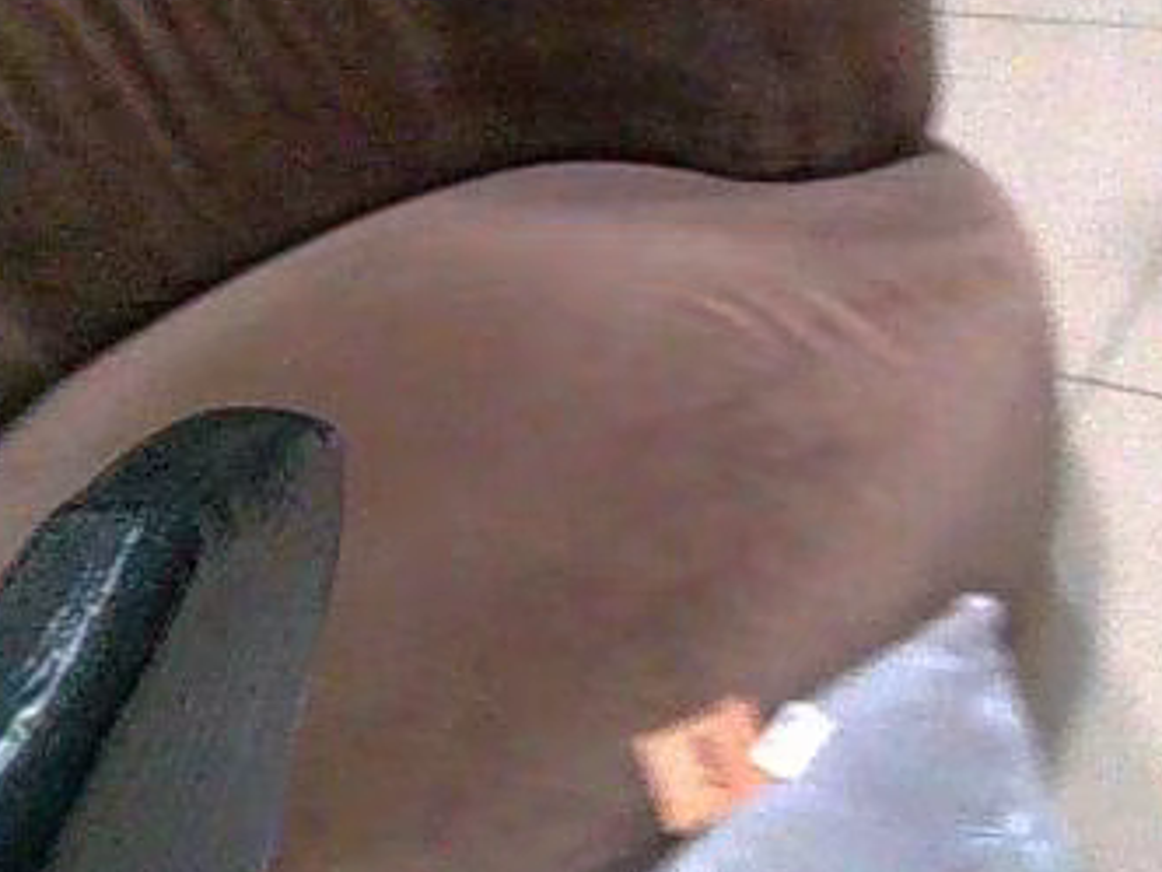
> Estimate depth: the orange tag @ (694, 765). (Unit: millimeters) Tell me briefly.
Somewhere near 578 millimetres.
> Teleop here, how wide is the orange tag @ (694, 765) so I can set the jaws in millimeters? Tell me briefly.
44 millimetres wide.
